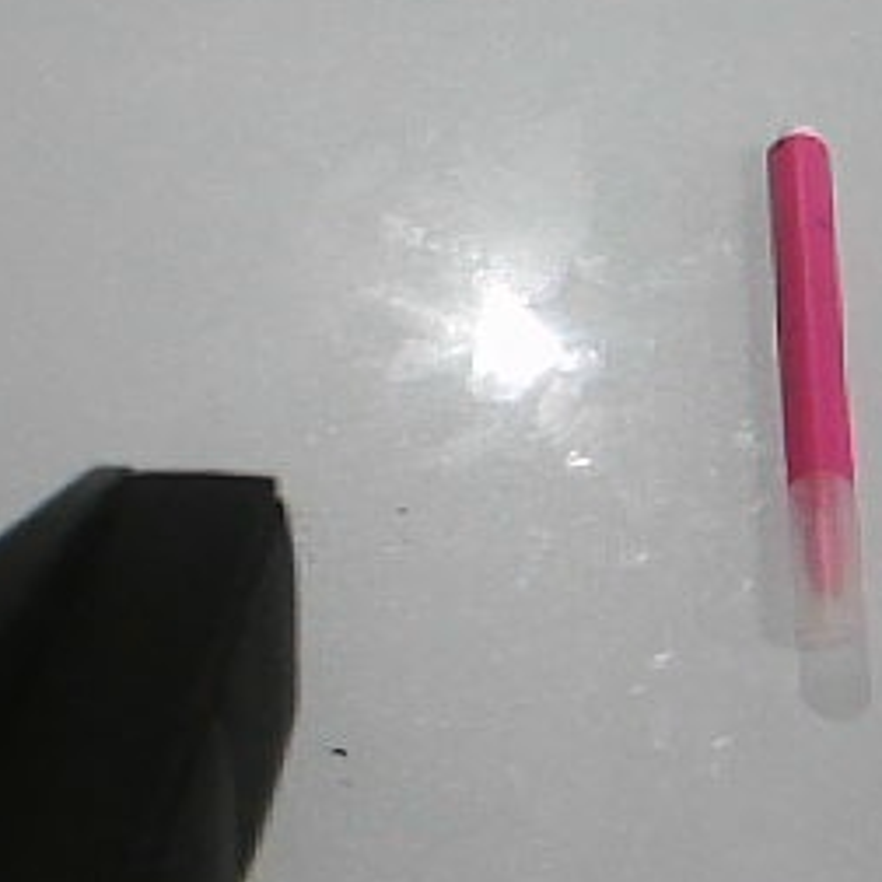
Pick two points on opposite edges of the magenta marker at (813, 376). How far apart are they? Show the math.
Real size ≈ 12.4 cm
Edges: (796, 130), (832, 640)
Apparent size = √((832 - 796)² + (640 - 130)²) = 511 px
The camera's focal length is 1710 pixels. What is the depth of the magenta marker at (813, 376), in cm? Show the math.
Distance = focal length · real size / apparent size = 1710 · 12.4 / 511 = 41.5 cm
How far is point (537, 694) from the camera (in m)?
0.37
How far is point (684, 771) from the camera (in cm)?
35.7
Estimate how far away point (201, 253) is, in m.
0.43
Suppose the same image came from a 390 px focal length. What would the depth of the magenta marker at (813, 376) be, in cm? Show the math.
Distance = focal length · real size / apparent size = 390 · 12.4 / 511 = 9.5 cm
